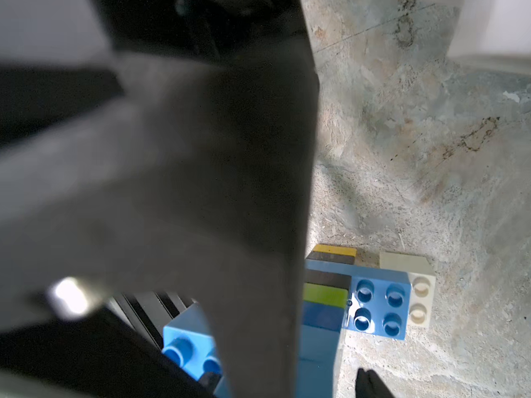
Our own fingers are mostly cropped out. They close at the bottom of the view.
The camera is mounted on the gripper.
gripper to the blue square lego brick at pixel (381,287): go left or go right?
Right.

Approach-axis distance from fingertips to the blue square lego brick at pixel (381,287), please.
6.5 cm.

